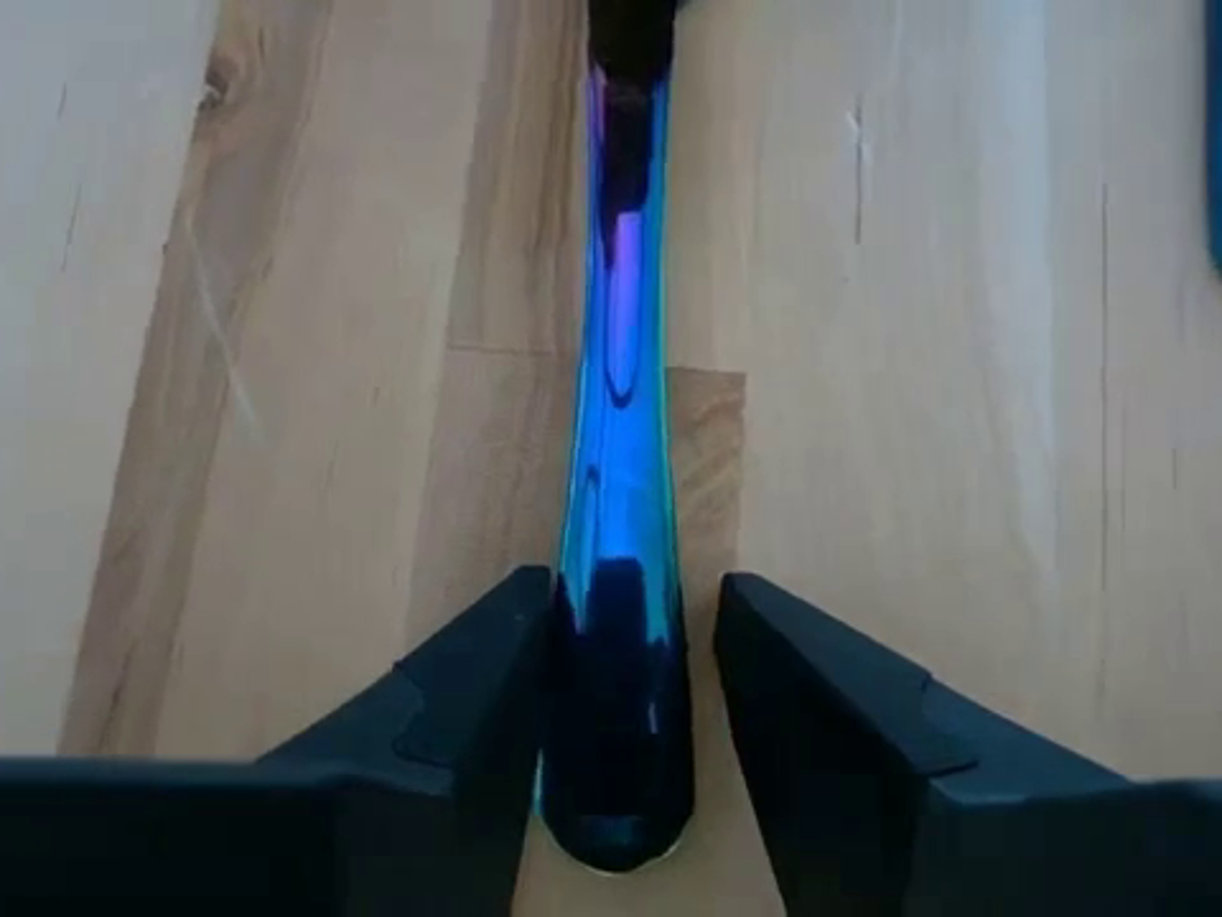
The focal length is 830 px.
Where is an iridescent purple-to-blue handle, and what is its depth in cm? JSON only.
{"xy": [614, 773], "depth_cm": 9.7}
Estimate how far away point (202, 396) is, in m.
0.116
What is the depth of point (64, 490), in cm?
11.3
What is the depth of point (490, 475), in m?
0.113
